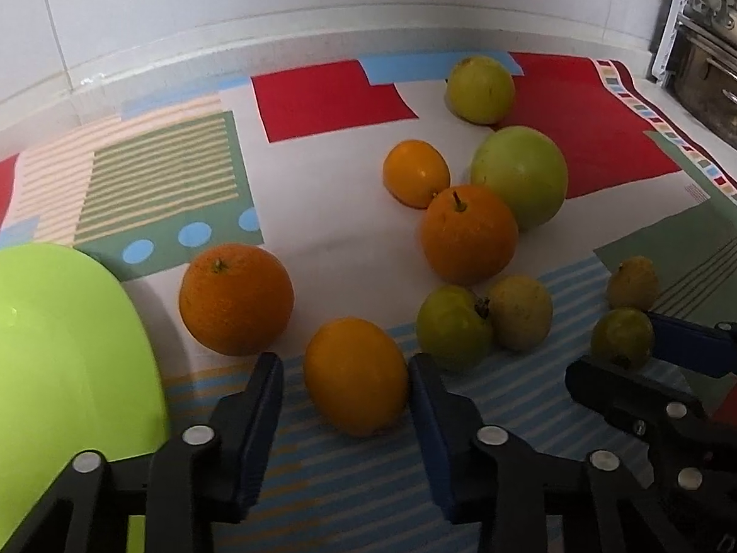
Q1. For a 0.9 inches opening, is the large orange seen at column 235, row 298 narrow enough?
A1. No

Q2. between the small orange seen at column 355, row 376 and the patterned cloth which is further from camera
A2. patterned cloth

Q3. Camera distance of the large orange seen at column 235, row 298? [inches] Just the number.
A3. 4.8

